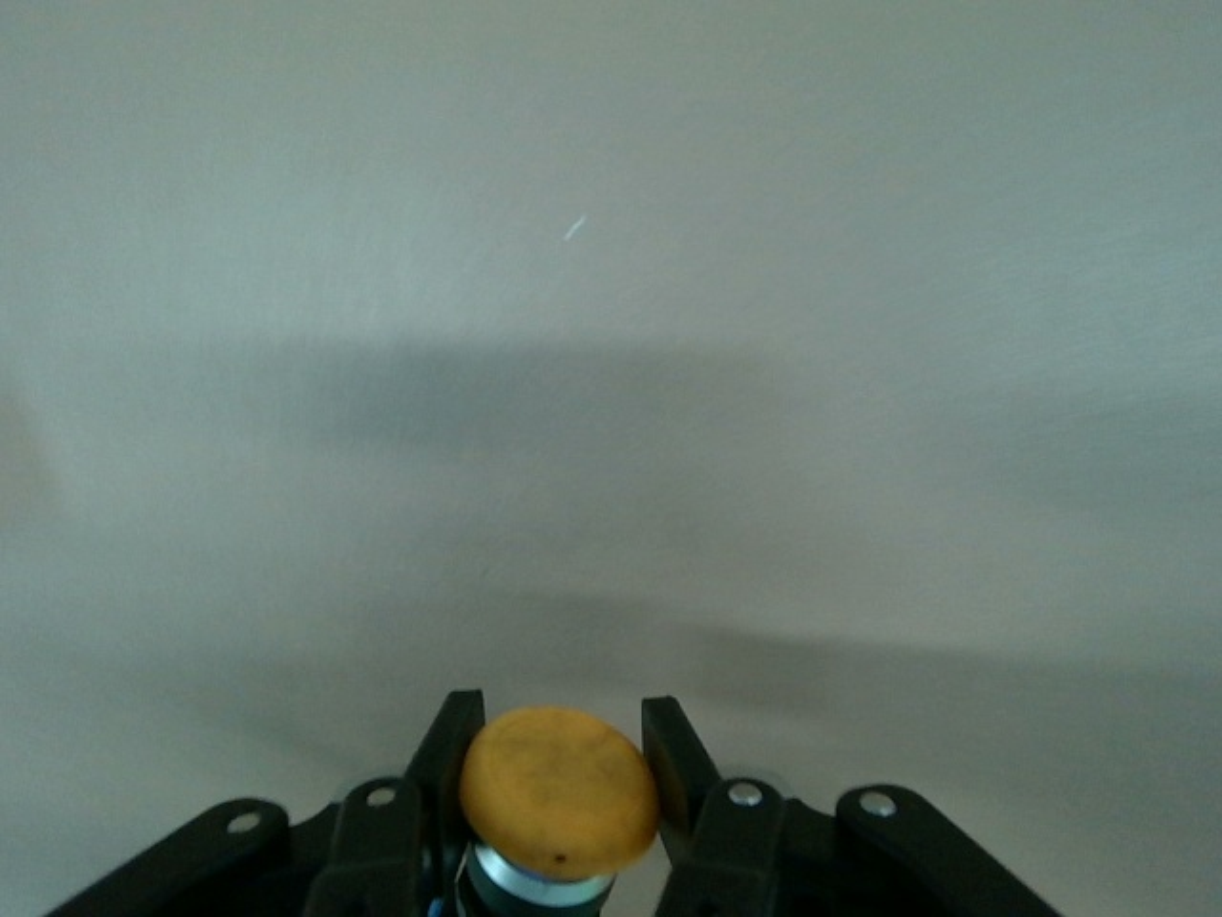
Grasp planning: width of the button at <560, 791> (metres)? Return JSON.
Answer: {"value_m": 0.036}
